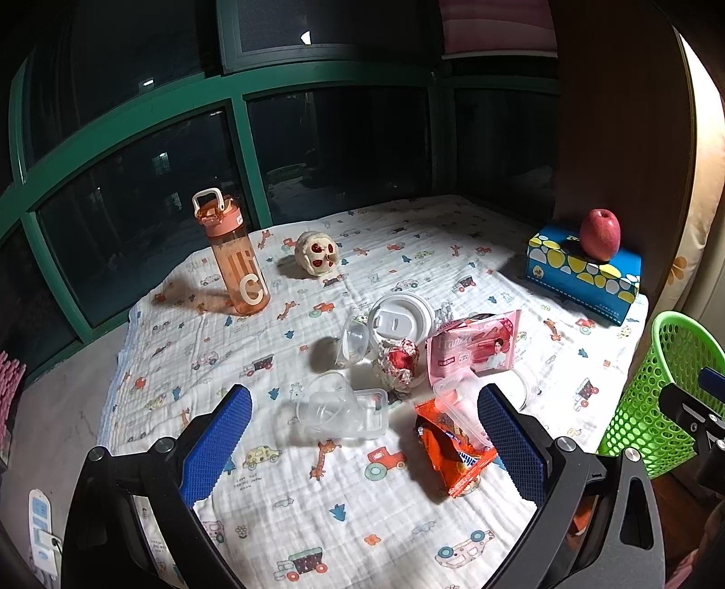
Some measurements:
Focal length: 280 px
What distance is the spot at pixel (x=503, y=350) from the camera at? A rough figure will do. Don't use digits.
Three hundred six millimetres.
What distance is the spot at pixel (x=166, y=340) from the camera at? A rough figure will do. Don't use digits.
Four hundred sixty millimetres.
What distance is the spot at pixel (x=348, y=251) from the camera at? A rough figure will do. Don't use digits.
Six hundred thirty-nine millimetres.
What distance is the spot at pixel (x=388, y=467) from the camera at? A rough figure will do. Don't use digits.
Two hundred fifty-four millimetres.
What distance is the spot at pixel (x=550, y=391) from the camera at? A rough figure will do. Don't use digits.
Two hundred eighty-two millimetres.
